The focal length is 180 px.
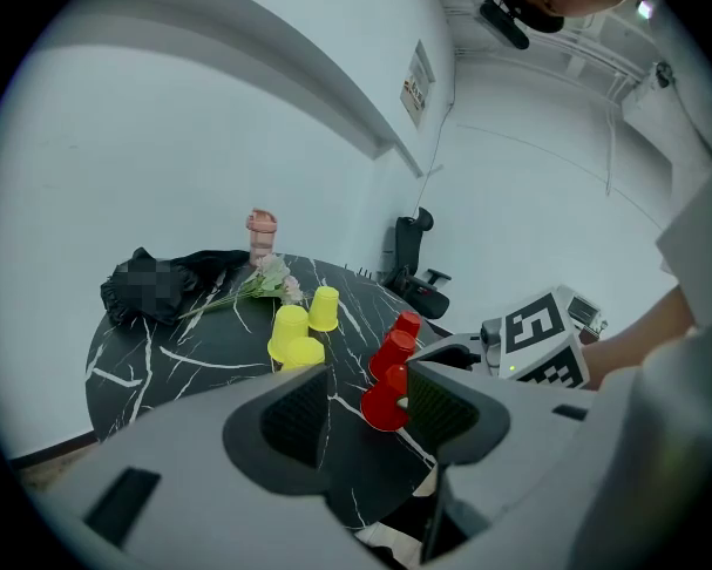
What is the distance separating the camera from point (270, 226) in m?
0.51

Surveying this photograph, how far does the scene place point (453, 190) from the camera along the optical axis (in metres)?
1.38

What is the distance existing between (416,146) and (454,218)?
2.419ft

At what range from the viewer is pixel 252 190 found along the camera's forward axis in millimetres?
551

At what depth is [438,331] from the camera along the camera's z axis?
1.76m

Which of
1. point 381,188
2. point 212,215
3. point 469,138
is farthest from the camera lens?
point 469,138

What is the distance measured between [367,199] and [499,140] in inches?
55.89

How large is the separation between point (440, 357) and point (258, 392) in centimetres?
22.6

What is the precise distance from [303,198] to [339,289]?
495 millimetres

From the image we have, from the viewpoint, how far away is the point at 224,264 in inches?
17.67

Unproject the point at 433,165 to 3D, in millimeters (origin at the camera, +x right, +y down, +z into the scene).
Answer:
(733, -1139, 1398)

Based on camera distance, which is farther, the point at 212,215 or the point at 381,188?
the point at 381,188

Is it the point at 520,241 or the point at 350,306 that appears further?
the point at 520,241

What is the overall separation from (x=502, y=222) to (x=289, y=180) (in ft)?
5.53

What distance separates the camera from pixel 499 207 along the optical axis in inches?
47.64

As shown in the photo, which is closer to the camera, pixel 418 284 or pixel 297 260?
pixel 297 260

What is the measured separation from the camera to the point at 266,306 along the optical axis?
38.2cm

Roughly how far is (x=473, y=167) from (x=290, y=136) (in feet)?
5.15

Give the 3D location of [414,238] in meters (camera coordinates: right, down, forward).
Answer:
(0.536, -0.424, 1.534)

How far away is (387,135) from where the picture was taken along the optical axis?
2.816 ft

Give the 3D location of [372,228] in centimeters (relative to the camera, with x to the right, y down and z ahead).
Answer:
(11.8, -41.6, 124.5)

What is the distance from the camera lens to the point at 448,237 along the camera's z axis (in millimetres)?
1511

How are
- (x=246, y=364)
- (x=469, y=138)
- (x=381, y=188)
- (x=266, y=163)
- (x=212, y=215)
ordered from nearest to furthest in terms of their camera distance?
1. (x=246, y=364)
2. (x=212, y=215)
3. (x=266, y=163)
4. (x=381, y=188)
5. (x=469, y=138)
